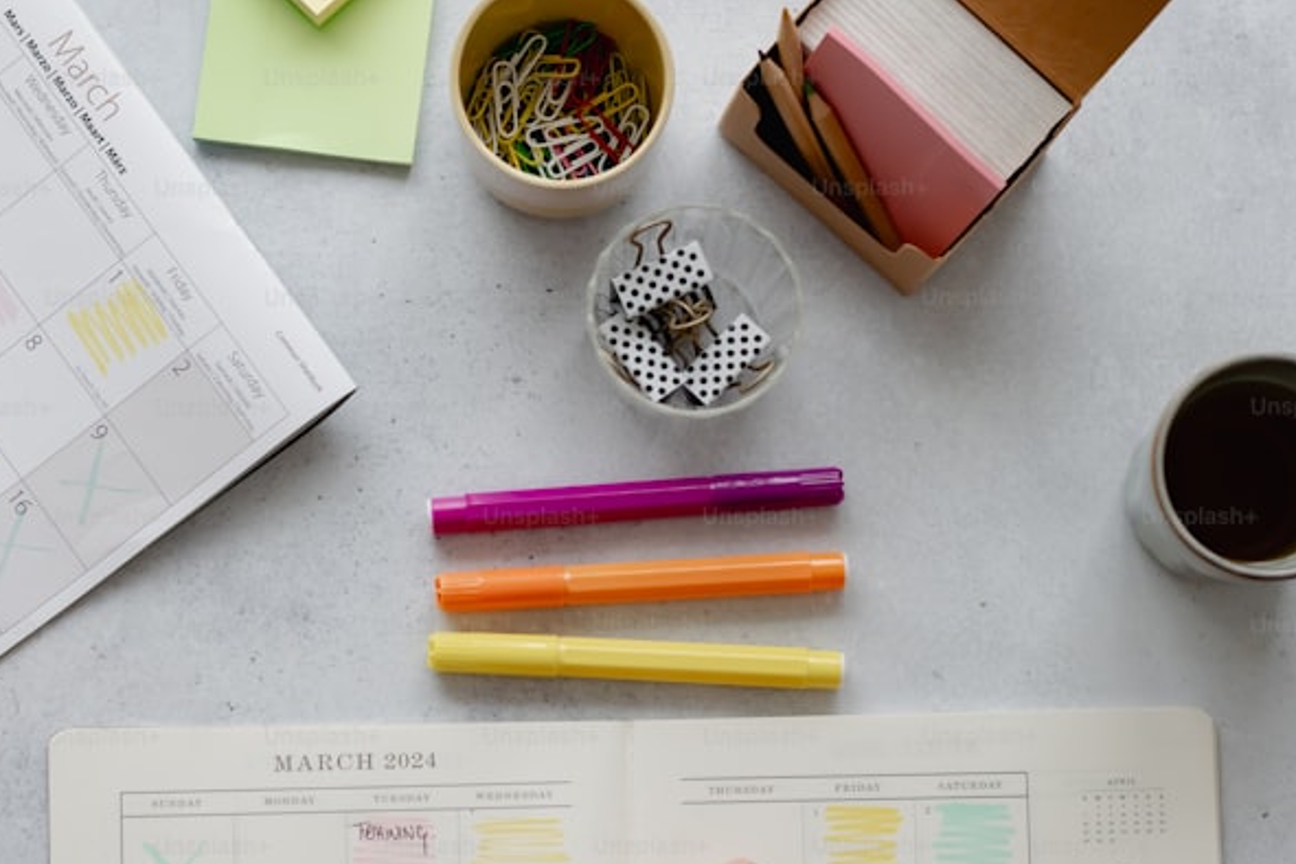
Next: overall length of the yellow highlighter near [632, 661]. I need it in cm. 14.1 cm
What's the actual width across the orange highlighter near [639, 580]? I need it in cm. 1.2 cm
What's the depth of the yellow highlighter near [632, 661] in this frame? I need it in cm. 79.4 cm
